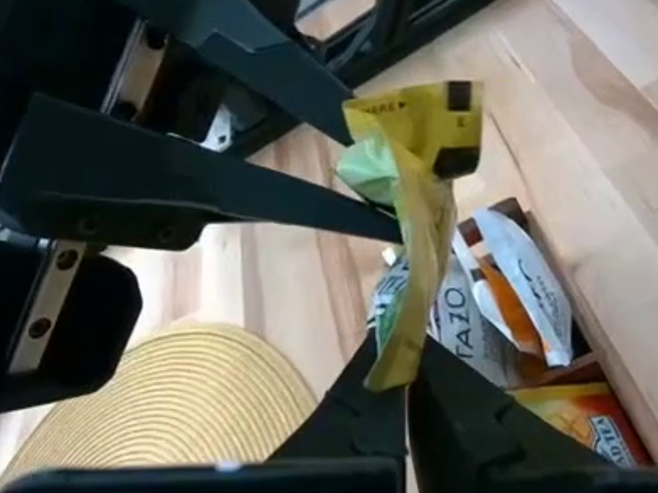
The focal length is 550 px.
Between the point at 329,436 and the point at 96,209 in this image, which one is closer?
the point at 329,436

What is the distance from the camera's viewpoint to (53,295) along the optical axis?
14.8 cm

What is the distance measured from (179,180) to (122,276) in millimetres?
64

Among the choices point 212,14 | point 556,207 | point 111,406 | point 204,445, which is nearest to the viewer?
point 212,14

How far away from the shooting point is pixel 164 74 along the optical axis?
149 mm

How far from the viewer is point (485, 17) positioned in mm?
449

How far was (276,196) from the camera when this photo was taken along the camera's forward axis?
0.12m

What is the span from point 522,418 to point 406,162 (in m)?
0.05

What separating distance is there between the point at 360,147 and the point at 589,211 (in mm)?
243

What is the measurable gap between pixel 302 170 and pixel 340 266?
0.12m

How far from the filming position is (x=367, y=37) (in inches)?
18.87

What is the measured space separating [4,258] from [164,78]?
62 millimetres

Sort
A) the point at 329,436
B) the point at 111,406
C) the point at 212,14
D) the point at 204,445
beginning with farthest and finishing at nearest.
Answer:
the point at 111,406 → the point at 204,445 → the point at 212,14 → the point at 329,436

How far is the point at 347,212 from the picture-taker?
11.5cm

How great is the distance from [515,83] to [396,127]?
32.5 cm

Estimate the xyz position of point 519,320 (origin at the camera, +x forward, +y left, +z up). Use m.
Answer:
(0.208, -0.074, -0.029)

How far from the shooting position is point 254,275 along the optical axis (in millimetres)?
436

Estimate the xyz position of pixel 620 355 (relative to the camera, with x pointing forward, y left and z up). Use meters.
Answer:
(0.252, -0.140, -0.052)

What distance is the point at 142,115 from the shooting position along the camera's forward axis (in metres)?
0.15

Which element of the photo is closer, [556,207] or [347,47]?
[556,207]

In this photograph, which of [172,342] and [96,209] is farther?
[172,342]

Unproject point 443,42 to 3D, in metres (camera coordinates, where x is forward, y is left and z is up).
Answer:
(0.463, -0.098, 0.174)

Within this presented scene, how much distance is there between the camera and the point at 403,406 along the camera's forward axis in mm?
73
